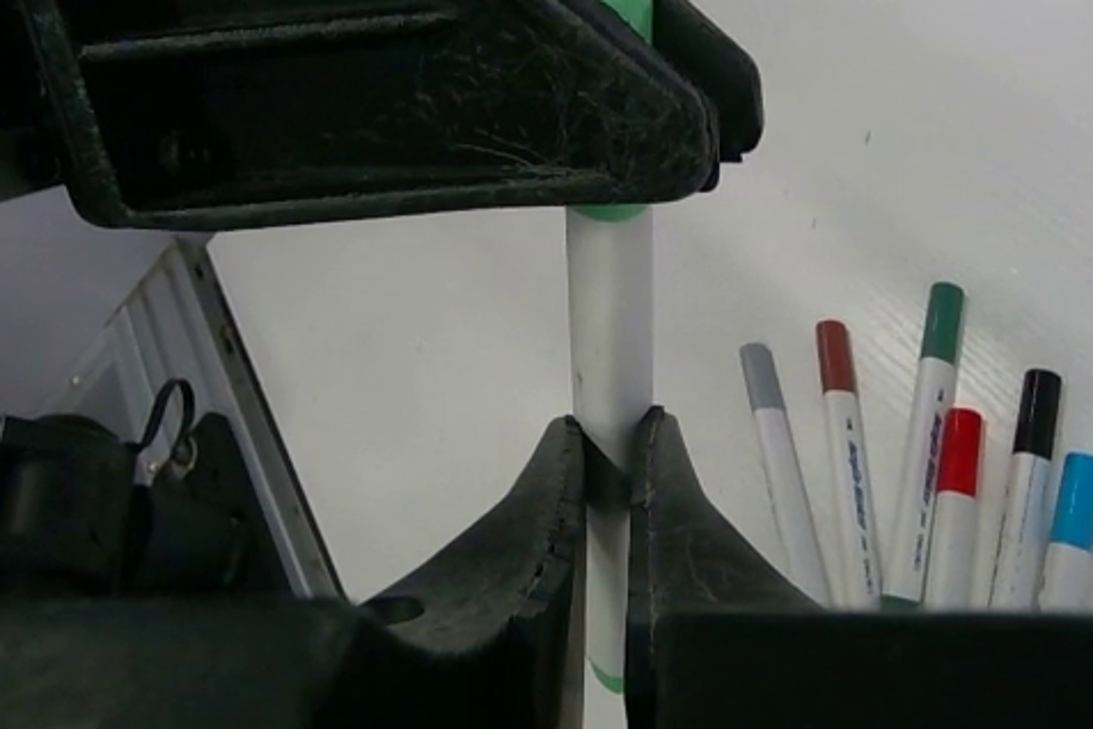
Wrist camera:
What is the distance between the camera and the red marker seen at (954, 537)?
about 303 mm
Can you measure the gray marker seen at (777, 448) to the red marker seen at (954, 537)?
about 75 mm
